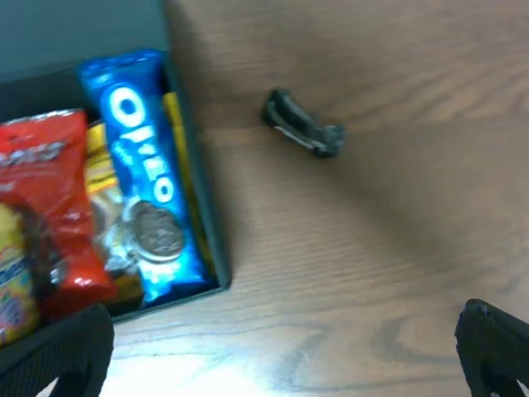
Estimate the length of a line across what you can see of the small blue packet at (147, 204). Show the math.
True size ≈ 16.9 cm
Endpoints: (117, 56), (165, 294)
Size in the image = √((165 - 117)² + (294 - 56)²) = 243 px
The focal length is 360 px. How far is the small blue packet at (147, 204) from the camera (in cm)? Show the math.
Depth = focal length · true size / size in the image = 360 · 16.9 / 243 = 25.0 cm
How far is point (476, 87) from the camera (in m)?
0.381
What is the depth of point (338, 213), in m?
0.339
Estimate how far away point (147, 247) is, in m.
0.236
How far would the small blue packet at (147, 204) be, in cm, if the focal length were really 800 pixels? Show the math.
Depth = focal length · true size / size in the image = 800 · 16.9 / 243 = 55.6 cm
